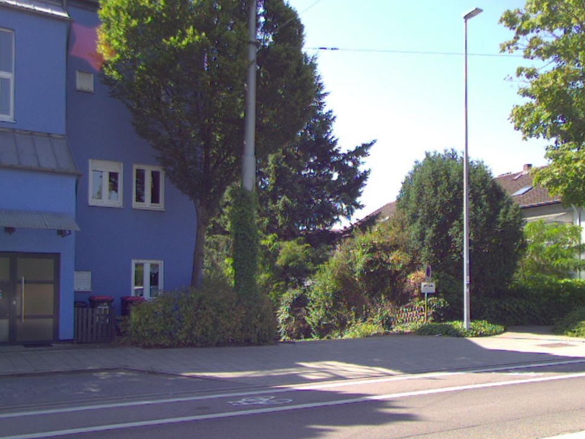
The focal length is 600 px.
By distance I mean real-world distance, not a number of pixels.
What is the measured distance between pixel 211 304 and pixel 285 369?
360 cm

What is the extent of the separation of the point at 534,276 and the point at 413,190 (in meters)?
6.80

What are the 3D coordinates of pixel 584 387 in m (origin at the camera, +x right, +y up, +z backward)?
(4.22, -2.33, -8.49)

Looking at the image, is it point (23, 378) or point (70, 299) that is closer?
point (23, 378)

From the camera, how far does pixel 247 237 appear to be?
15.3 m

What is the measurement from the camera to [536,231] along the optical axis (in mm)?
25993

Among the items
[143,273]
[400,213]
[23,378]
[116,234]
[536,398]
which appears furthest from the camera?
[400,213]

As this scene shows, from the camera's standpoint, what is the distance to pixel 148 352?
1207 cm

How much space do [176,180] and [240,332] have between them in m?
4.50

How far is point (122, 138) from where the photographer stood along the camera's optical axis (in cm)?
1761

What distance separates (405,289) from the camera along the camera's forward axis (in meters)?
24.2

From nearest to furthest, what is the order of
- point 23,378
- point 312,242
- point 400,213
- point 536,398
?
1. point 536,398
2. point 23,378
3. point 400,213
4. point 312,242

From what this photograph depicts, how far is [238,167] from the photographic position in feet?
55.3

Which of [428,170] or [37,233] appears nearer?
[37,233]

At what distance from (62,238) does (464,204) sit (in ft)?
40.8

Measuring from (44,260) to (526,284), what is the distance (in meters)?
18.7

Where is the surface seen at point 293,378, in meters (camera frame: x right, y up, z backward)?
(0.01, -2.75, -10.54)

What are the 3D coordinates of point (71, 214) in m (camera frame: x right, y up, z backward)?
(-5.24, 0.11, -14.16)

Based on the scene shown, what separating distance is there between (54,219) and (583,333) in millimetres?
16171

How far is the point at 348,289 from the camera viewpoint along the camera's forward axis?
1055 inches

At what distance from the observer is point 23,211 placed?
1369 centimetres

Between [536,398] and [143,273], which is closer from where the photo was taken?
[536,398]

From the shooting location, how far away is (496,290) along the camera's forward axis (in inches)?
949
